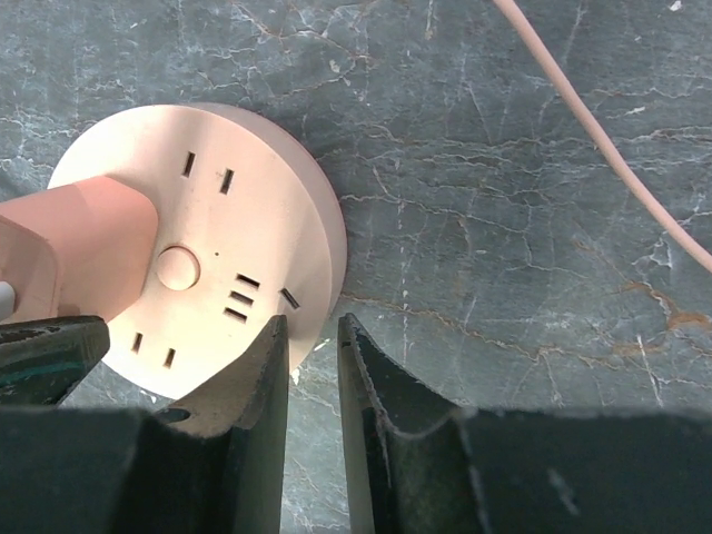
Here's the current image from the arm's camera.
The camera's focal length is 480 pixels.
Query: How far into the scene is the surface at column 432, row 59, counting from the camera?
Result: 6.1 inches
Query: How far back from the lens is the surface at column 563, row 91?
Result: 5.7 inches
Query: Let me check the distance from the surface at column 688, row 270 to the surface at column 561, row 266.
Result: 1.3 inches
Query: What is the depth value of the surface at column 561, row 266?
Result: 6.1 inches
Query: the surface at column 688, row 270 or the surface at column 285, row 128 nearer to camera
Result: The surface at column 688, row 270
Query: Compute the depth of the surface at column 51, row 29 in camera coordinates.
Result: 7.6 inches
Query: Estimate the real-world distance between the surface at column 285, row 128 and the surface at column 432, row 59.
Result: 2.2 inches
Query: How far away does the surface at column 534, row 288 sit from the point where this was shot?
Result: 6.2 inches
